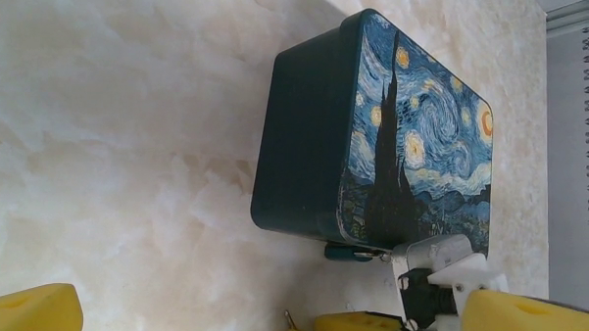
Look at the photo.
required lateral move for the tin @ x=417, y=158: right
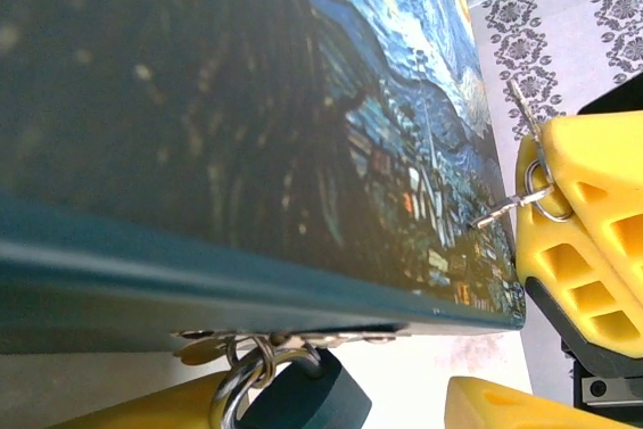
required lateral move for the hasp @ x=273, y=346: left
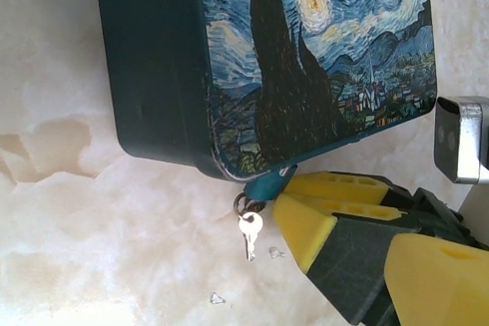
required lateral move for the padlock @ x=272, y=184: right
